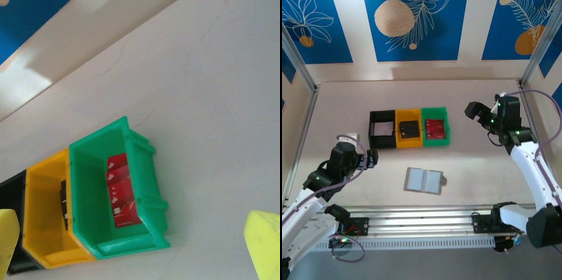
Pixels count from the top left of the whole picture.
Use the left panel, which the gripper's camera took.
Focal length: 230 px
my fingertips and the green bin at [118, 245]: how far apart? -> Something like 246 mm.
